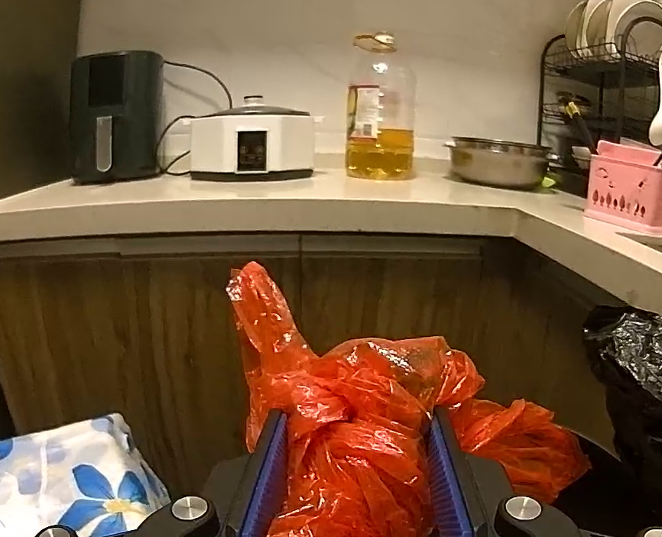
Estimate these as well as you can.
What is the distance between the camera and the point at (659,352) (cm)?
11.6 cm
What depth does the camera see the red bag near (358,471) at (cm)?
10.4 cm
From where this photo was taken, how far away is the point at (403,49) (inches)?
45.6 in
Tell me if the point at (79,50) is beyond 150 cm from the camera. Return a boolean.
False
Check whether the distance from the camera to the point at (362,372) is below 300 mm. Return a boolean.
True
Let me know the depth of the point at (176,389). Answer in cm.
76.4 cm
